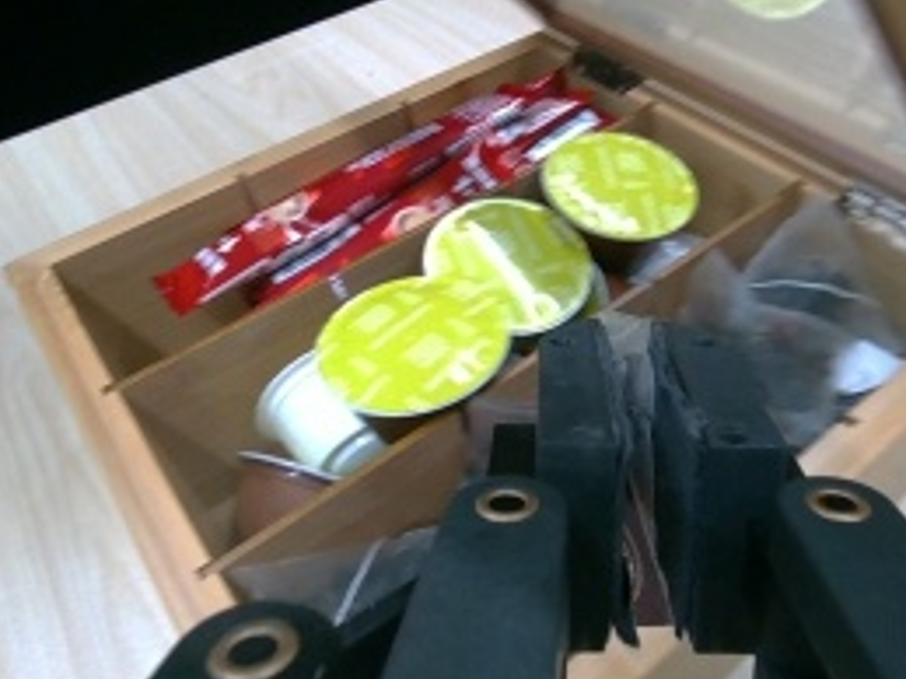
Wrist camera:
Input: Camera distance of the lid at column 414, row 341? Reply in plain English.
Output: The estimated depth of the lid at column 414, row 341 from the camera is 20.4 centimeters.
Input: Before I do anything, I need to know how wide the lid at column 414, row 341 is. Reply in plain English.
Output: The breadth of the lid at column 414, row 341 is about 4.9 centimeters.
